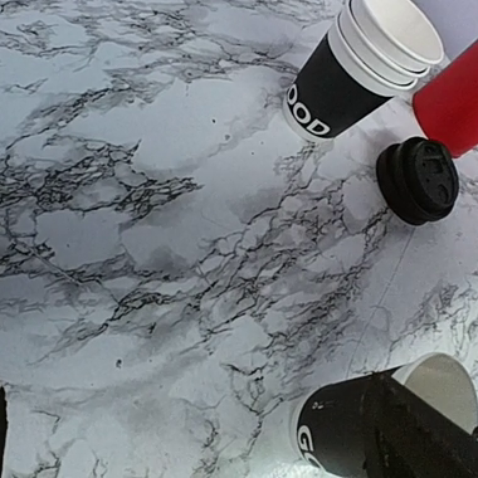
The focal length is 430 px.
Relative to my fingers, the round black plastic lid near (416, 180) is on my right.
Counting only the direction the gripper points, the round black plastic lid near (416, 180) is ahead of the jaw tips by 27cm.
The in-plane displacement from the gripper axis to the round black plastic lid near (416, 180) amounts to 22cm right and 6cm down.
